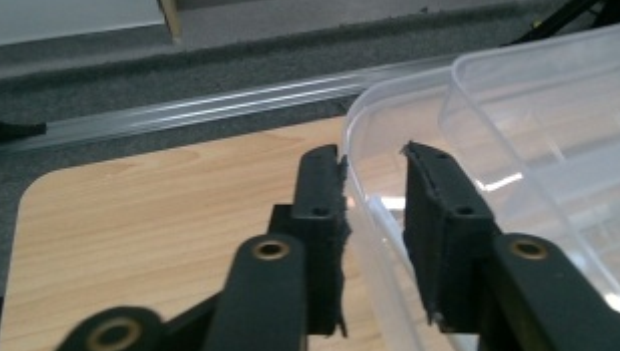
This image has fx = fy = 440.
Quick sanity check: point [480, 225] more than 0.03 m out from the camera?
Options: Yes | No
Yes
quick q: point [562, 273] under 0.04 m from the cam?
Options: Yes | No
No
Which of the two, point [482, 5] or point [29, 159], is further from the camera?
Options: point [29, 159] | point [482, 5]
point [482, 5]
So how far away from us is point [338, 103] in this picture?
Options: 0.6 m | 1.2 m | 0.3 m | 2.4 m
1.2 m
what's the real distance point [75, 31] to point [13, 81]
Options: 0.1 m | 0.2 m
0.2 m
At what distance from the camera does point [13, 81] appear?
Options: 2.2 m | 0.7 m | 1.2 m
1.2 m
